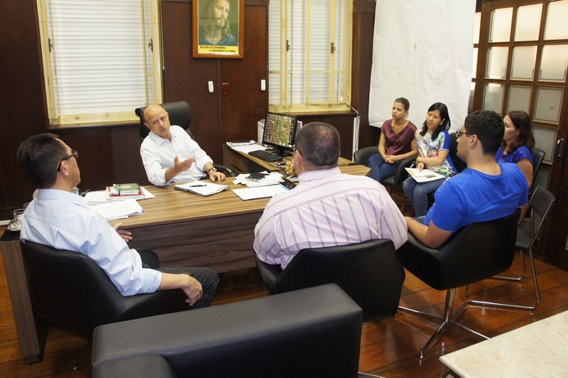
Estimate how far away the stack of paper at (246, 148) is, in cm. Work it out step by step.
Edge pixels: (233, 149), (265, 148)
True size ≈ 32.7 cm
Apparent size = √((265 - 233)² + (149 - 148)²) = 32 px
Focal length ≈ 460 px
Distance from the camera = focal length · true size / apparent size = 460 · 32.7 / 32 = 470.1 cm
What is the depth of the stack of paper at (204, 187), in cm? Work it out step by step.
Edge pixels: (176, 184), (221, 191)
True size ≈ 30.6 cm
Apparent size = √((221 - 176)² + (191 - 184)²) = 46 px
Distance from the camera = focal length · true size / apparent size = 460 · 30.6 / 46 = 306.0 cm
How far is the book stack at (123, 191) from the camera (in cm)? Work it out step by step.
Edge pixels: (106, 192), (143, 191)
True size ≈ 22.9 cm
Apparent size = √((143 - 106)² + (192 - 191)²) = 37 px
Distance from the camera = focal length · true size / apparent size = 460 · 22.9 / 37 = 284.7 cm
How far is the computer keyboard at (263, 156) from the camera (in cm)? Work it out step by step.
Edge pixels: (251, 151), (280, 160)
True size ≈ 27.2 cm
Apparent size = √((280 - 251)² + (160 - 151)²) = 30 px
Distance from the camera = focal length · true size / apparent size = 460 · 27.2 / 30 = 417.1 cm
